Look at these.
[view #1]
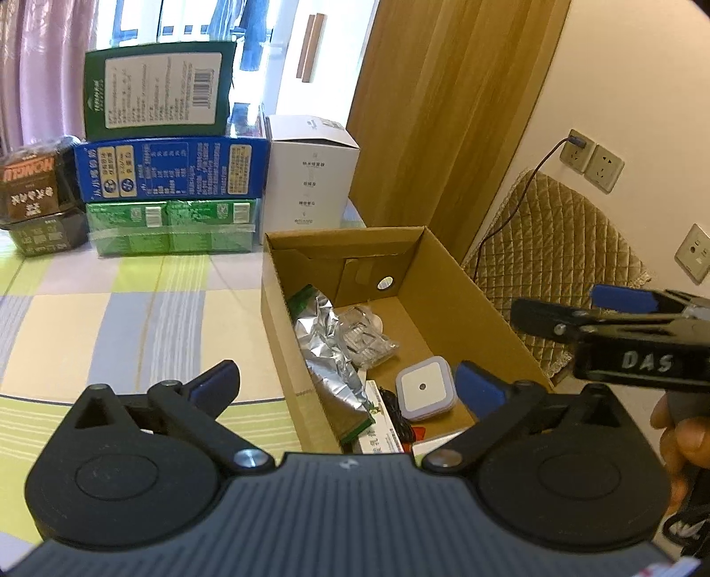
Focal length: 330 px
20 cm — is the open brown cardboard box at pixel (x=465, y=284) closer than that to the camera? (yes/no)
no

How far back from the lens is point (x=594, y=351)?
12.1 cm

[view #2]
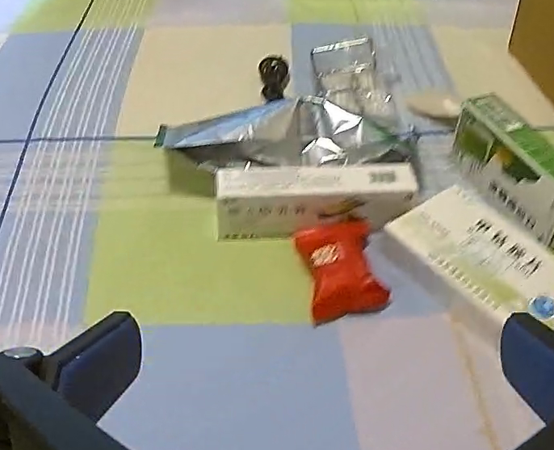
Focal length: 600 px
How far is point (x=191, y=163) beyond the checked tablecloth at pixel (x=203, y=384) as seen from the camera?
7.9 cm

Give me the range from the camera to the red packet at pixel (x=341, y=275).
34.1 cm

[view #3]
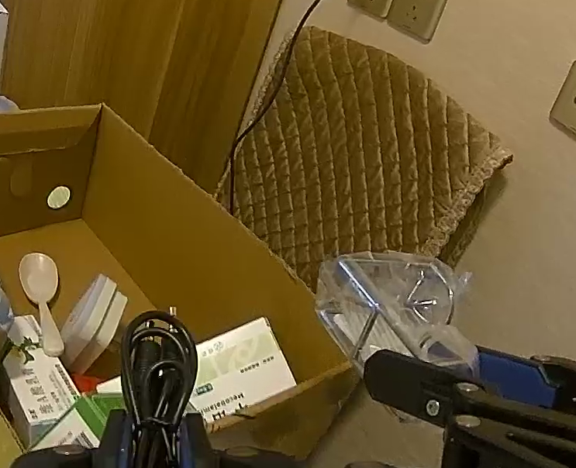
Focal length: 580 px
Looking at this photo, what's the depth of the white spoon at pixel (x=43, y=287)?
44.7 cm

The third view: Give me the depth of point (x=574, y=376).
18.6 cm

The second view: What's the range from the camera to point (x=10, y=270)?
36.1 cm

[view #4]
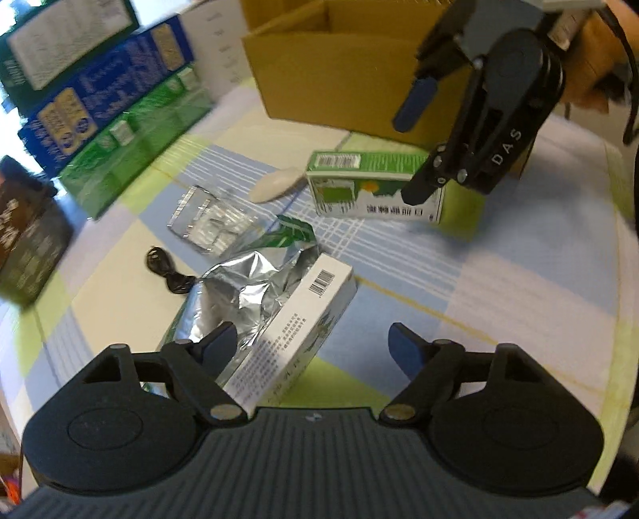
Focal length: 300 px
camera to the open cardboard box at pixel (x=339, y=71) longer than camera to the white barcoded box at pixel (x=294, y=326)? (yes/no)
yes

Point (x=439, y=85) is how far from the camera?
22.7 cm

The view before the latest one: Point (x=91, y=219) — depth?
54.7 cm

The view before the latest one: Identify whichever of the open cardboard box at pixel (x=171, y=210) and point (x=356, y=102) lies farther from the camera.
point (x=356, y=102)

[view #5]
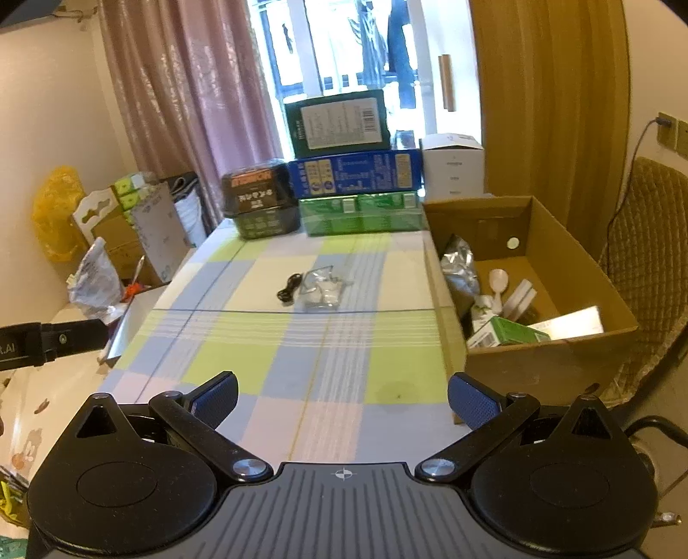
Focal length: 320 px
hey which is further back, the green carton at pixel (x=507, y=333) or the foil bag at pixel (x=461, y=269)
the foil bag

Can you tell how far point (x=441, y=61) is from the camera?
85.9 cm

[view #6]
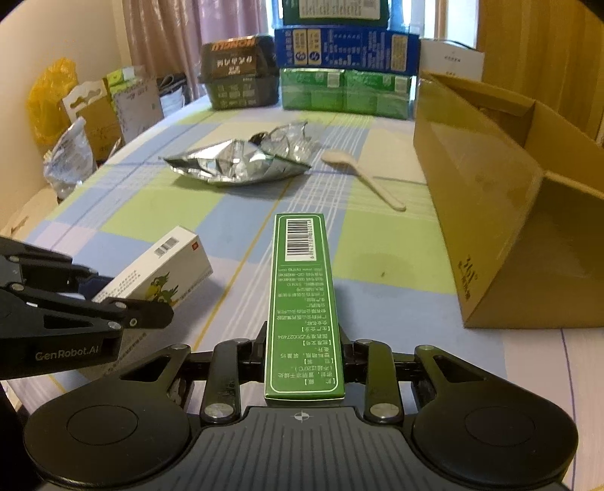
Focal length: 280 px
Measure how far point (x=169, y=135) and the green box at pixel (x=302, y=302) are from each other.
55.4 cm

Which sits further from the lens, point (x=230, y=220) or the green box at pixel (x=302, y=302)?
point (x=230, y=220)

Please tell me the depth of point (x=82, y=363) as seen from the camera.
8.8 cm

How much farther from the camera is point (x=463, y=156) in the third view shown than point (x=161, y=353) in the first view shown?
37.8 cm

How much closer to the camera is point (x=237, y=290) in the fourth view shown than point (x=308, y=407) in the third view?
10.4 cm

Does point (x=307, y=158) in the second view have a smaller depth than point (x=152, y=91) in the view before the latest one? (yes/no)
yes

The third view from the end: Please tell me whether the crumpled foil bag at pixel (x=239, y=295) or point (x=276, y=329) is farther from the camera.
the crumpled foil bag at pixel (x=239, y=295)

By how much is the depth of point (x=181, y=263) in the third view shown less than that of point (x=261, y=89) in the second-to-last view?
88.6 cm

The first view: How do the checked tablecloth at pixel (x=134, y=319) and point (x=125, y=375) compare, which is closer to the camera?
point (x=125, y=375)

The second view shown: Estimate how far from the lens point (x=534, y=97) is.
51.0 cm

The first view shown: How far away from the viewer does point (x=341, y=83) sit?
61.8 cm

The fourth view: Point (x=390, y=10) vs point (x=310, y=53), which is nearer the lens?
point (x=310, y=53)

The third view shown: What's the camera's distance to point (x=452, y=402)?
16.8 cm

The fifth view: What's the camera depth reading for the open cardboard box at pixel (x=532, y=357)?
25.9 cm

